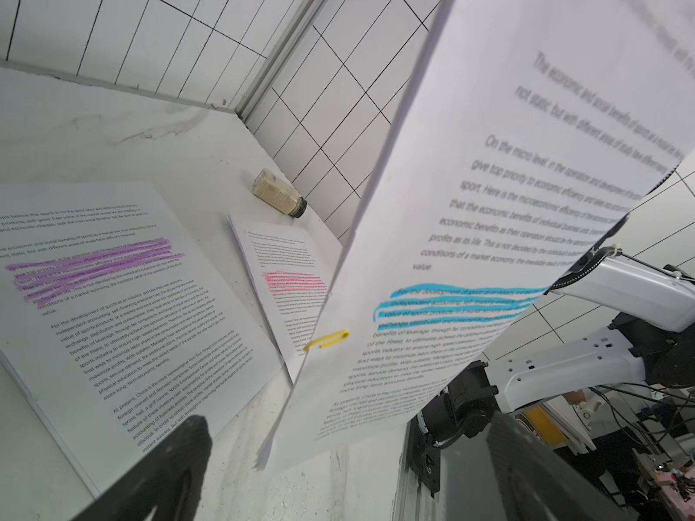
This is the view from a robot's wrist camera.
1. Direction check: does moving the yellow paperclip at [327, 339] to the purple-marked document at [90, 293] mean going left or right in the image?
left
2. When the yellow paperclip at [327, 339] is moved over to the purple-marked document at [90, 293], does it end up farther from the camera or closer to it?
farther
